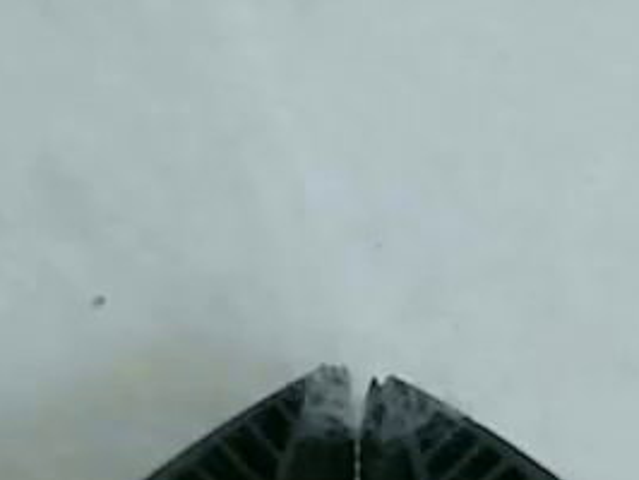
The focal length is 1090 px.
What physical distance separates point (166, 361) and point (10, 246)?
2.7 centimetres

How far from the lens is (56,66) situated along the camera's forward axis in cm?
16.3

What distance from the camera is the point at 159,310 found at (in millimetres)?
160

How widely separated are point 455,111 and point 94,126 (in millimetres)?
53

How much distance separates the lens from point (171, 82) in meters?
0.16

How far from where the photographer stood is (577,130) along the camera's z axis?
16.6cm

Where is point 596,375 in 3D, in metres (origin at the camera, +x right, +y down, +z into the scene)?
(0.042, 0.021, 0.163)

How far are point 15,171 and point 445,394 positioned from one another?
0.231ft

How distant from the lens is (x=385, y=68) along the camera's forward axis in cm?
16.5

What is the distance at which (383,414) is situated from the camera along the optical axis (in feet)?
0.42

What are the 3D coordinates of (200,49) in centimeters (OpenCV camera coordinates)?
(-1.7, -2.8, 16.4)

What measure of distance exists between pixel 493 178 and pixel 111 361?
0.205ft

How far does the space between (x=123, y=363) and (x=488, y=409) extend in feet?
0.18

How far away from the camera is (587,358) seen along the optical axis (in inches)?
6.41

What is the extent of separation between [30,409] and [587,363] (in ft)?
0.27

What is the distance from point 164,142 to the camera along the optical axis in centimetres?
16.2

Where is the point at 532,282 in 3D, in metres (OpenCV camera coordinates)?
(0.032, 0.006, 0.163)

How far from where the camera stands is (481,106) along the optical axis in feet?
0.54
